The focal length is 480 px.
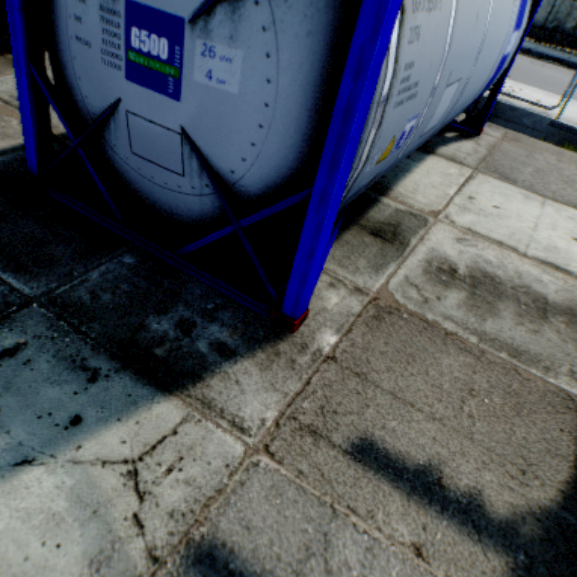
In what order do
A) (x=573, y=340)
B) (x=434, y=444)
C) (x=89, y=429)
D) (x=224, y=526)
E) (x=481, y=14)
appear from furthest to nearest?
(x=481, y=14) > (x=573, y=340) > (x=434, y=444) > (x=89, y=429) > (x=224, y=526)

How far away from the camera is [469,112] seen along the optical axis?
860cm

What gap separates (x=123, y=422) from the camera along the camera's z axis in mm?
2772

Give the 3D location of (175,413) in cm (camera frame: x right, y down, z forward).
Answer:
(-68, 75, 290)

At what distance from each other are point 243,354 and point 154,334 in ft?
2.09

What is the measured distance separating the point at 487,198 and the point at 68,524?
19.8 feet

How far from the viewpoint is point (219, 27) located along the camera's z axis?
9.33ft

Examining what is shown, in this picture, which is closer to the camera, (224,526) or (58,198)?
(224,526)

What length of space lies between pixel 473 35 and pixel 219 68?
2906 millimetres

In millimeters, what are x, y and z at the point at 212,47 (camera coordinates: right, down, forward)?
(-467, -1460, 2913)

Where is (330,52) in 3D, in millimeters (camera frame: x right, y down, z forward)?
(231, -1340, 2746)

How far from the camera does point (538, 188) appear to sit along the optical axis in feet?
23.6

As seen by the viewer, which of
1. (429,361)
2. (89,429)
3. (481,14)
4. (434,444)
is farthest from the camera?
(481,14)

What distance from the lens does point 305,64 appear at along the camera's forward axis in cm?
281

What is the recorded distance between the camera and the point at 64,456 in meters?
2.54

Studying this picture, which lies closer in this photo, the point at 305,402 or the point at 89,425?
the point at 89,425

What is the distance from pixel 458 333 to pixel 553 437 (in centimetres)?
104

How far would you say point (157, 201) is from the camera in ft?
13.0

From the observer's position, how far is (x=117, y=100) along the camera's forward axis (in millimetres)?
3478

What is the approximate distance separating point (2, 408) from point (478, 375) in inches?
127

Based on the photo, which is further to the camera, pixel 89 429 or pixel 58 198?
pixel 58 198

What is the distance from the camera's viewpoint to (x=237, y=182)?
11.1 ft

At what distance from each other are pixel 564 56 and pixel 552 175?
50.5 feet
